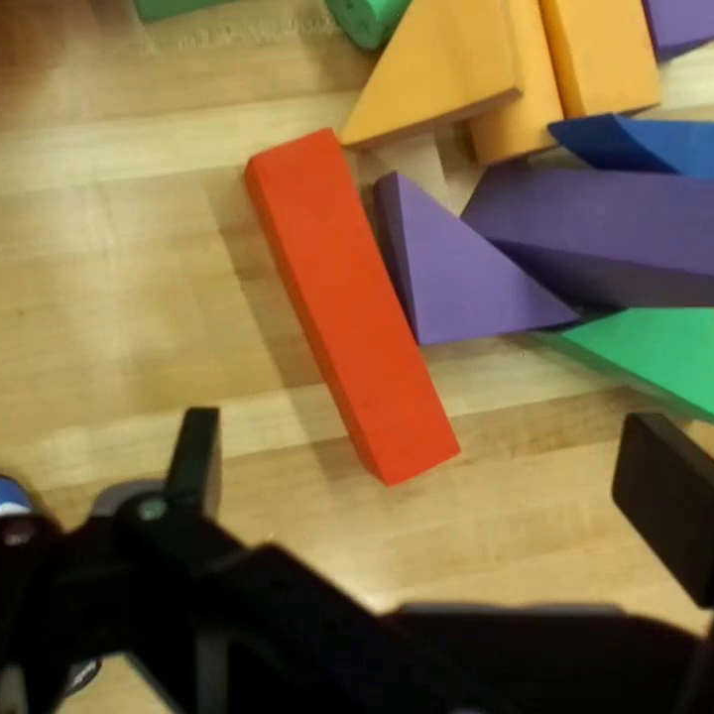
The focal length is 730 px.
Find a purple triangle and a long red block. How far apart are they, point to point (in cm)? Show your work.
Purple triangle: pixel (470, 296), depth ~ 30.6 cm
Long red block: pixel (298, 179), depth ~ 29.5 cm
Difference in the image plane ~ 8.6 cm
Depth difference = 30.6 - 29.5 = 1.1 cm
Total distance = sqrt(difference in the image plane**2 + depth difference**2) = sqrt(8.6**2 + 1.1**2) = 8.7 cm
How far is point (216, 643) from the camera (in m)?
0.090
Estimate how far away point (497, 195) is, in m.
0.329
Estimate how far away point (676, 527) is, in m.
0.135
